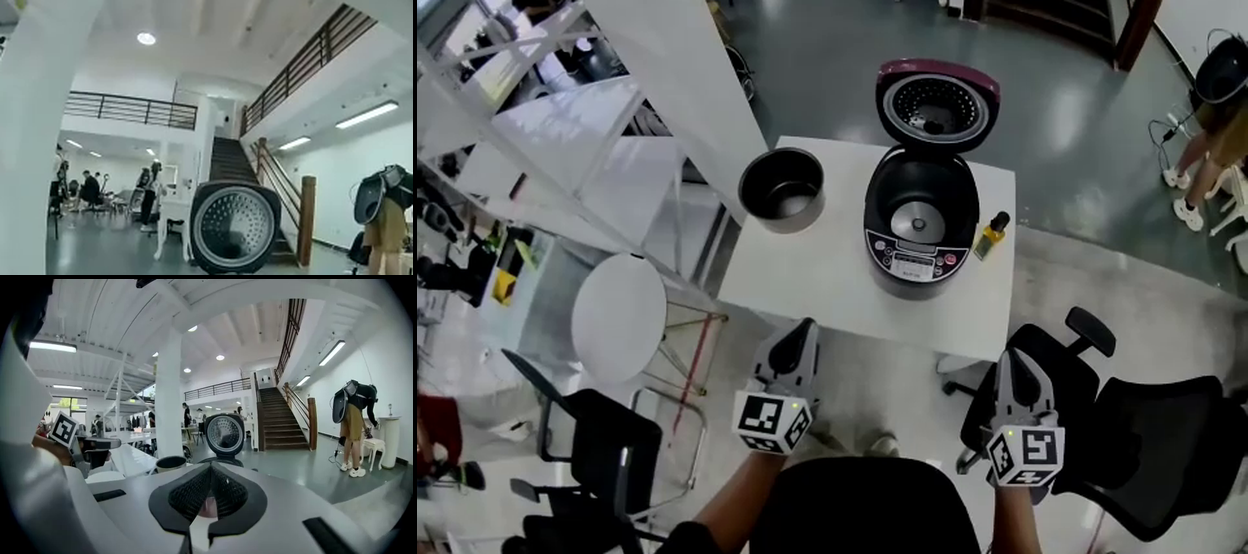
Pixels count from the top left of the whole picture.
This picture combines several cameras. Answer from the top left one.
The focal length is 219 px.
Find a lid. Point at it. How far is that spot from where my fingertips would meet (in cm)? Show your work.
Where the fingertips would meet: pixel (248, 270), depth ≈ 11.0 cm
Lid: pixel (234, 225), depth ≈ 61.0 cm
Forward = object depth - fingertip depth = 61.0 - 11.0 = 50.0 cm
Right of the fingertips ≈ -0.3 cm
Down from the fingertips ≈ 10.8 cm
Total distance = √(forward² + right² + down²) = √(50.0² + (-0.3)² + 10.8²) = 51.2 cm
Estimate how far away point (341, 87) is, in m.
2.616
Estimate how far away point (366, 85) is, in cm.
249.5
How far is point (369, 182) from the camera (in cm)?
183.5
